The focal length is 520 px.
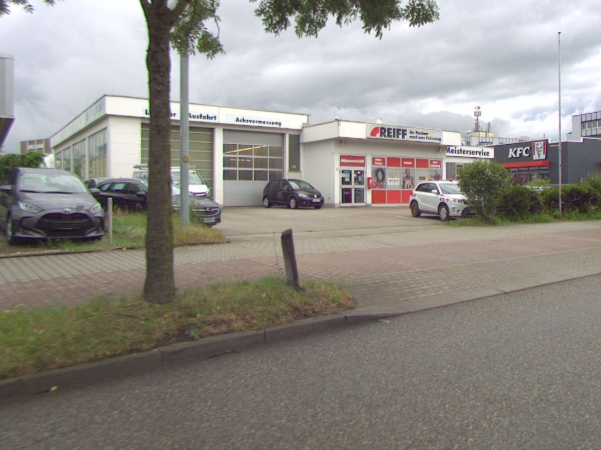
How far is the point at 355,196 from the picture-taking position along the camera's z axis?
29.8 m

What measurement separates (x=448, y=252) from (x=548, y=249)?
259 centimetres

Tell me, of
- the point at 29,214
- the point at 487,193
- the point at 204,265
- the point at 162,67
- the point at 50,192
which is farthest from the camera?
the point at 487,193

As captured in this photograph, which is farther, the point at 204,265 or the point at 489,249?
the point at 489,249

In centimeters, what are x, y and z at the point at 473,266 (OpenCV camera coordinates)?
(306, 70, 906)

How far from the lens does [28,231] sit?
34.5ft

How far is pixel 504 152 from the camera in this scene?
5613 centimetres

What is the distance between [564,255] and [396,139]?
2002cm

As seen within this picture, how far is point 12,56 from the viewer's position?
13503 mm

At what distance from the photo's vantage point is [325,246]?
11526 mm

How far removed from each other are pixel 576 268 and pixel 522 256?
1.12 metres

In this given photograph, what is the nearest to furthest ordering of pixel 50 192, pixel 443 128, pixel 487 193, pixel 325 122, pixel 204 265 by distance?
pixel 204 265 < pixel 50 192 < pixel 487 193 < pixel 325 122 < pixel 443 128

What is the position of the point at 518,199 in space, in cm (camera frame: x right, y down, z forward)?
(860, -96, 1989)

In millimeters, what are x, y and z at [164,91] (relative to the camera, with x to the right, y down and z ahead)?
(-1324, -1269, 5129)

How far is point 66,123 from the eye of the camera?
35.9m

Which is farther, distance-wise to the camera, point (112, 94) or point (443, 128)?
point (443, 128)

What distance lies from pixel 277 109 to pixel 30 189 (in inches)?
753

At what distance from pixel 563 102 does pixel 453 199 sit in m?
7.32

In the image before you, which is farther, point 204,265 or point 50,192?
point 50,192

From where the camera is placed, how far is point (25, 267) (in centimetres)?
870

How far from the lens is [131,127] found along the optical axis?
26229 millimetres

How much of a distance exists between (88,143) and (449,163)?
87.6ft

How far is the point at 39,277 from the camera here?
7.93 m
